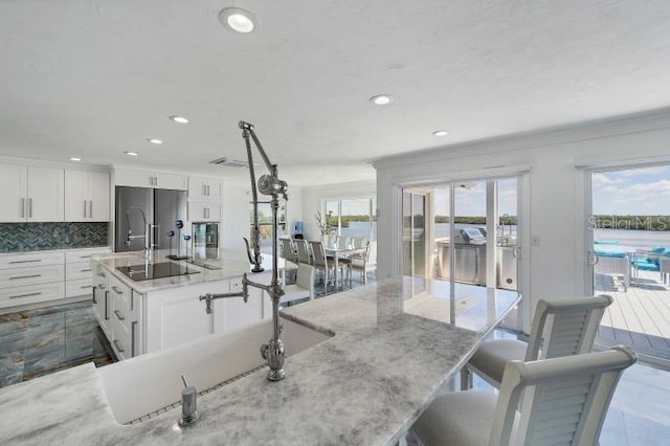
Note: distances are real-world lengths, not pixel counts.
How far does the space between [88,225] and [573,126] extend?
7.13 meters

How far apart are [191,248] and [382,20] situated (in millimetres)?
3565

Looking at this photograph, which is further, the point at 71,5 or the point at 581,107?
the point at 581,107

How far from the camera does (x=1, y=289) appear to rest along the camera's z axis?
3934 mm

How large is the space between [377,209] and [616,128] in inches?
112

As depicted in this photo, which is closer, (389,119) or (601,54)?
(601,54)

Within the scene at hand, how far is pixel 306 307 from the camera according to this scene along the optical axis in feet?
4.83

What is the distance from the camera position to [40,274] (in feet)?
13.8

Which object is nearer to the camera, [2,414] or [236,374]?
[2,414]

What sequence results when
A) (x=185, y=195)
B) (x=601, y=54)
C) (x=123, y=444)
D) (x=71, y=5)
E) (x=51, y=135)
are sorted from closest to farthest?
(x=123, y=444)
(x=71, y=5)
(x=601, y=54)
(x=51, y=135)
(x=185, y=195)

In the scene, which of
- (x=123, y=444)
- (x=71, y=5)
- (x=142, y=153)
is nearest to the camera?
(x=123, y=444)

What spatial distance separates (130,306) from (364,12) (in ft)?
8.08

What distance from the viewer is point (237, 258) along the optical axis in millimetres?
3357

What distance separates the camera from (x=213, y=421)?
63 cm

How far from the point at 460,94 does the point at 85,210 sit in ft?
18.9

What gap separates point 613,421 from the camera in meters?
1.87

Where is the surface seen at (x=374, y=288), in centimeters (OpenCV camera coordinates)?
(26, 44, 190)

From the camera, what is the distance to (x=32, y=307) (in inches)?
166

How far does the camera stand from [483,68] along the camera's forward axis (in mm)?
1734

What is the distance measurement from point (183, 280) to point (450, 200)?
3303 mm

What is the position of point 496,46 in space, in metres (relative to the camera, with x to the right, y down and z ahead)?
(0.86, -0.94, 1.51)

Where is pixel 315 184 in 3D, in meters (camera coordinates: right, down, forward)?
(-0.54, -1.07, 7.95)

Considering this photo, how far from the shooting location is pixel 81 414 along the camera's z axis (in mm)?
650
